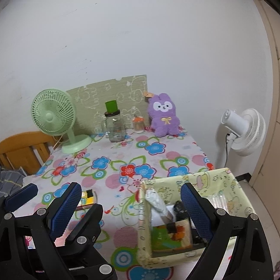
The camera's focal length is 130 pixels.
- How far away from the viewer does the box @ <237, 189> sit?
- About 19.1 centimeters.
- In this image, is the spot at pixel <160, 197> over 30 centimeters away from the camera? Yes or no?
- No.
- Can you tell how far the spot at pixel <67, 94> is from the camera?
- About 44.6 centimeters.
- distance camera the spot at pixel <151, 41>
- About 53.6 centimeters.
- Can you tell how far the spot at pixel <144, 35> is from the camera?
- About 51.6 centimeters.
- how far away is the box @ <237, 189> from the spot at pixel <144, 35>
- About 71.6 centimeters.
